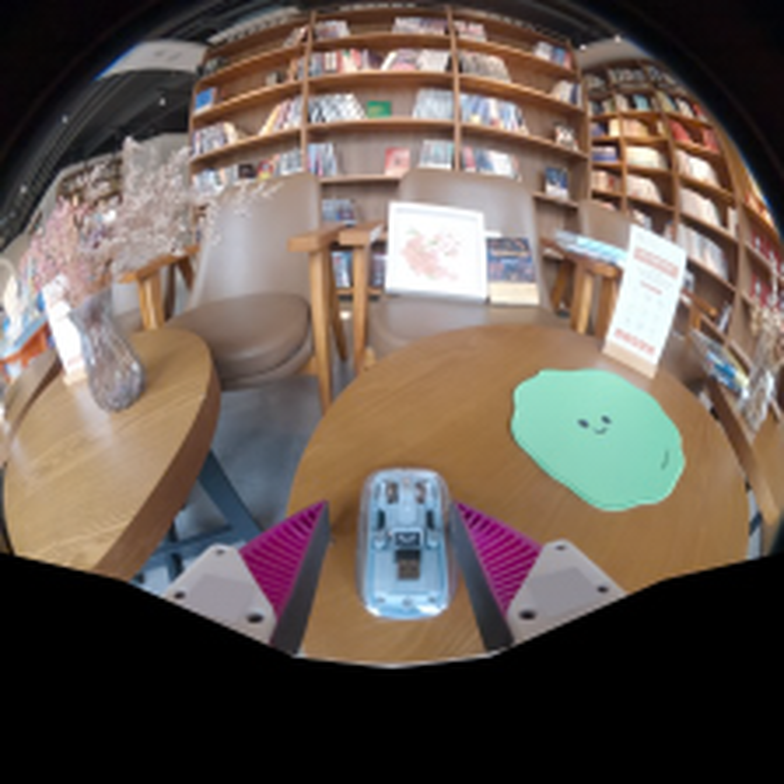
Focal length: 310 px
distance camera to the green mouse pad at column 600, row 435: 10.3 in
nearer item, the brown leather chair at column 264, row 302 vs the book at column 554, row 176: the brown leather chair
